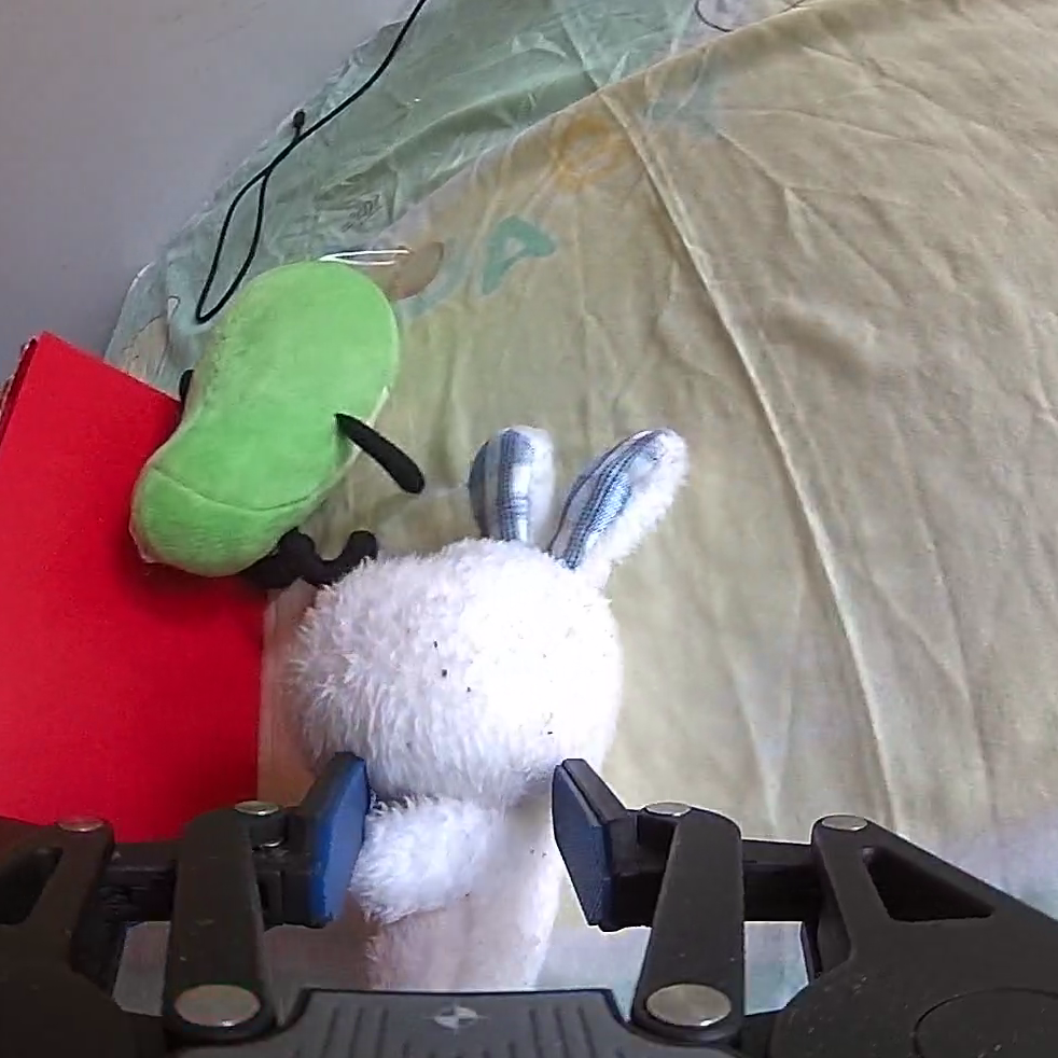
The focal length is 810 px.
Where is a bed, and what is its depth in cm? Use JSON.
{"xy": [946, 330], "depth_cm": 15.8}
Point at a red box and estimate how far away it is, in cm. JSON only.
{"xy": [102, 631], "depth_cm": 26.1}
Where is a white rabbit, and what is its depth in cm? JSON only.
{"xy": [459, 673], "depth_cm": 13.3}
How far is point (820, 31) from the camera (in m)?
0.212
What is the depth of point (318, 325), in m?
0.266
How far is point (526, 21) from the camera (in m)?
0.361
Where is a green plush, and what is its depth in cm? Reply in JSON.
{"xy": [264, 436], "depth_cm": 25.6}
